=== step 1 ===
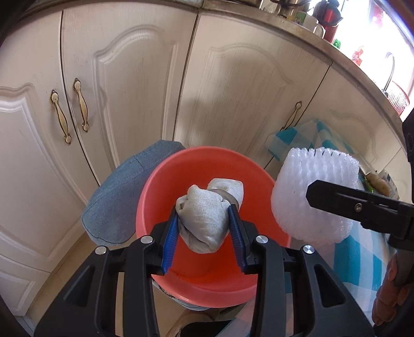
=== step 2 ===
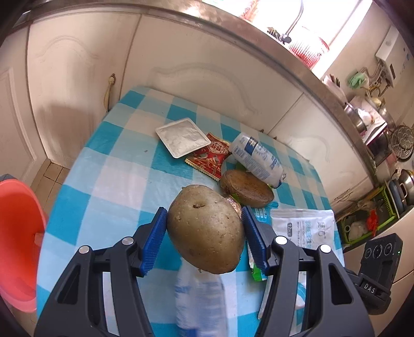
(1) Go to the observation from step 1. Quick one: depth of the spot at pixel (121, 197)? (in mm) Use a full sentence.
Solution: The estimated depth of the spot at pixel (121, 197) from the camera is 217 millimeters.
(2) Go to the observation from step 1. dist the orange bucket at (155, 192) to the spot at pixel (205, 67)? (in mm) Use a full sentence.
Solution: The distance separating the orange bucket at (155, 192) and the spot at pixel (205, 67) is roughly 449 millimeters.
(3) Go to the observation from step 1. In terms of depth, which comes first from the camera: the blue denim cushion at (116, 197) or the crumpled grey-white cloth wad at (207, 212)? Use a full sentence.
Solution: Checking the blue denim cushion at (116, 197) against the crumpled grey-white cloth wad at (207, 212), the one with less depth is the crumpled grey-white cloth wad.
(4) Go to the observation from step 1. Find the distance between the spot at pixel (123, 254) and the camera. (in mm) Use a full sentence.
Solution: From the lens, the spot at pixel (123, 254) is about 69 millimeters away.
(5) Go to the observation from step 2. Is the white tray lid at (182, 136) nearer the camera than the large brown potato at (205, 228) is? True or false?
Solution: False
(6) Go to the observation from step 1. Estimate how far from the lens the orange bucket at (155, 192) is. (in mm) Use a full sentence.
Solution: The distance from the camera to the orange bucket at (155, 192) is 199 millimeters.
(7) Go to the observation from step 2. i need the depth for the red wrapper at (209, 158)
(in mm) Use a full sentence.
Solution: The red wrapper at (209, 158) lies at roughly 224 millimeters from the camera.
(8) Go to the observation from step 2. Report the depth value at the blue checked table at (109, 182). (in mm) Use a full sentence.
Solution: Relative to the camera, the blue checked table at (109, 182) sits at a depth of 152 millimeters.
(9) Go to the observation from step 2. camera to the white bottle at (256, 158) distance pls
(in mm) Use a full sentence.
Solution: The white bottle at (256, 158) is at a depth of 213 millimeters.
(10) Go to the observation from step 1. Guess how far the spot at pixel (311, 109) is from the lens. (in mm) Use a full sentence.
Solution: The range from the camera to the spot at pixel (311, 109) is 369 millimeters.
